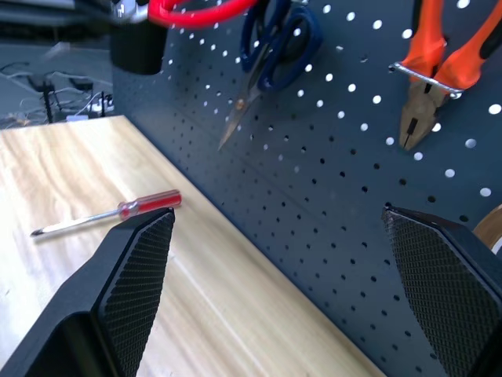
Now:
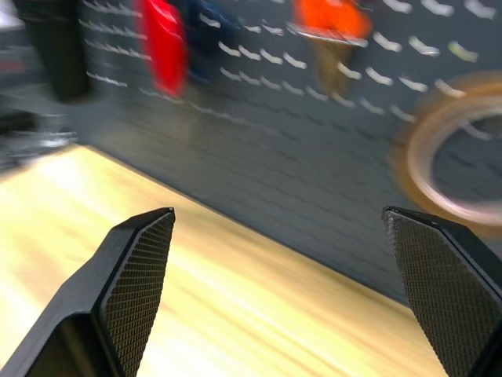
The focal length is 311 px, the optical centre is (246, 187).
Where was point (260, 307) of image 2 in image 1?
[247, 339]
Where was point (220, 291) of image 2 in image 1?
[210, 307]
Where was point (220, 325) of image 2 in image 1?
[199, 343]
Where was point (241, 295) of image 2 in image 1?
[231, 319]
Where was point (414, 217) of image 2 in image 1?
on the gripper
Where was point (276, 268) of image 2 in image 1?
[275, 302]
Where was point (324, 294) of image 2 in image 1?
[318, 348]
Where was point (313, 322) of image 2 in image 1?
[298, 375]
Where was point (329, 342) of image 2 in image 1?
out of view
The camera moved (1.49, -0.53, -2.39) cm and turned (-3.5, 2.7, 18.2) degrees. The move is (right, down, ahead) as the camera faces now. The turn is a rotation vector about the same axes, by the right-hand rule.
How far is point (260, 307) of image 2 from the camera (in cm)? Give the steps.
Same point in image 1: (247, 339)
Lens distortion: small
With the camera's turn undone = (247, 339) rotated by (3.5, -2.7, -18.2) degrees = (276, 311)
Disparity in x = 276 − 260 = 16 px
Pixels from centre = 276 − 246 = 30 px
Depth = (focal length × move right − pixels from centre × move ahead) / disparity = (311 × 1.49 − 30 × (-2.39)) / 16 = (463.39 − (-71.7)) / 16 = 535.09 / 16 = 33.4 cm
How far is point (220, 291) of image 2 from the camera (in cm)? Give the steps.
Same point in image 1: (210, 307)
Lens distortion: small
With the camera's turn undone = (210, 307) rotated by (3.5, -2.7, -18.2) degrees = (232, 294)
Disparity in x = 232 − 220 = 12 px
Pixels from centre = 232 − 246 = -14 px
Depth = (focal length × move right − pixels from centre × move ahead) / disparity = (311 × 1.49 − (-14) × (-2.39)) / 12 = (463.39 − 33.46) / 12 = 429.93 / 12 = 35.8 cm
